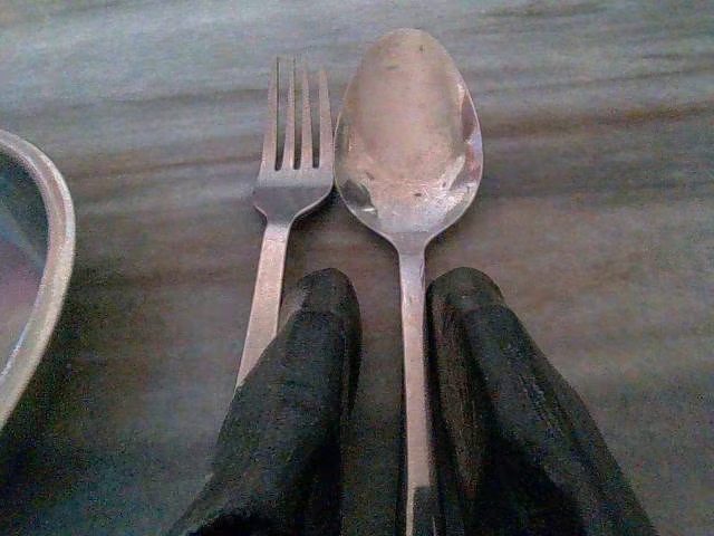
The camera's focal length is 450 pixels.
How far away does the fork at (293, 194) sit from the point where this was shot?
11.7 centimetres
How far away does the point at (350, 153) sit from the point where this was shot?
13.1 centimetres
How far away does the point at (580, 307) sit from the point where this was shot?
9.4 centimetres
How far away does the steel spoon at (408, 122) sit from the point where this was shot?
13.0 centimetres
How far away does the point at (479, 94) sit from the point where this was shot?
13.6 centimetres
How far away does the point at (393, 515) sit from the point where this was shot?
7.4 centimetres
